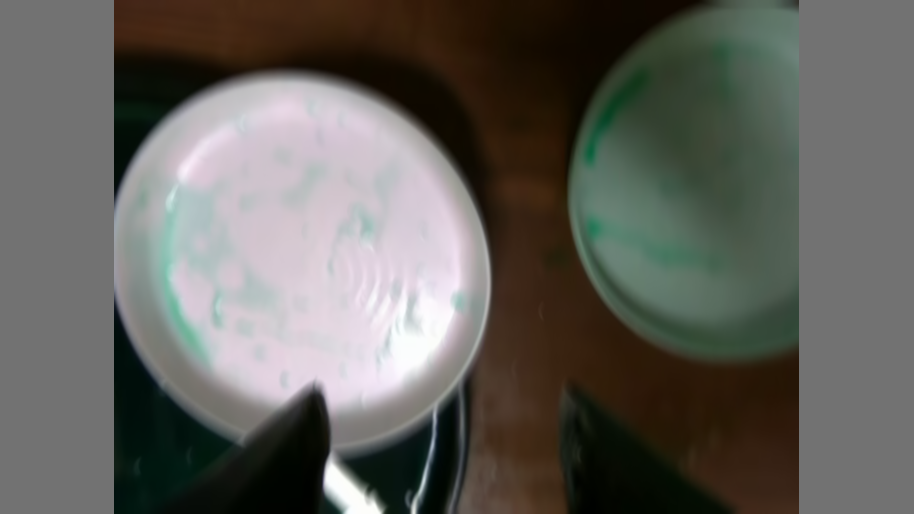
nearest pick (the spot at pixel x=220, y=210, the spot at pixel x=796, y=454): the spot at pixel x=220, y=210
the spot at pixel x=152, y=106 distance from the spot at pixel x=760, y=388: 38.0 cm
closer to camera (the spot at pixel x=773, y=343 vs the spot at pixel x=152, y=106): the spot at pixel x=152, y=106
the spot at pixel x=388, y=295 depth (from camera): 23.6 cm
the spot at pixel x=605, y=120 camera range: 25.8 cm
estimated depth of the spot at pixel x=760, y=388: 28.8 cm
